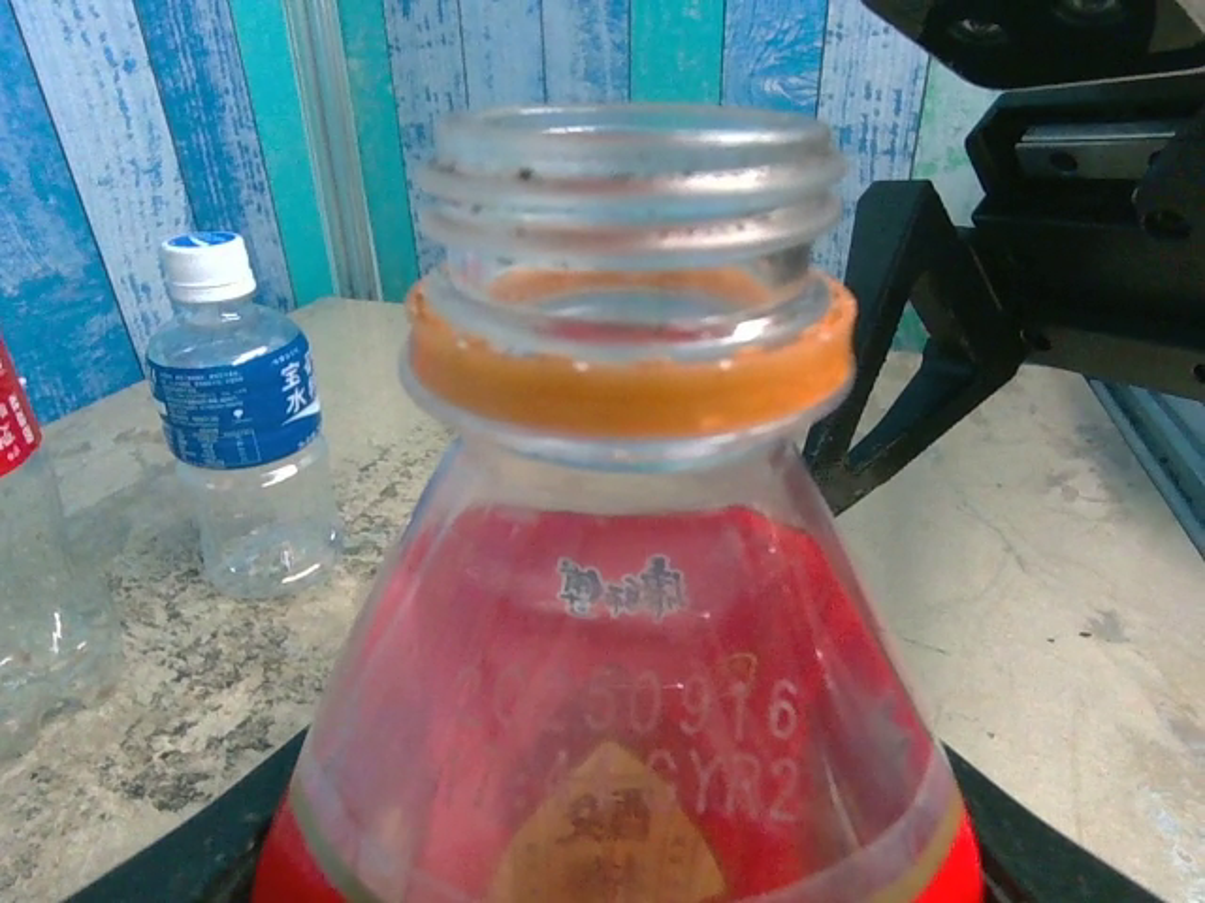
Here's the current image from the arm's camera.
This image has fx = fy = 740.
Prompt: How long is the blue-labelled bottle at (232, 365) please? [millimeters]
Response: About 161 mm, I think.

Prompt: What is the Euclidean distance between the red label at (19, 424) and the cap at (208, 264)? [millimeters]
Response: Looks like 85 mm.

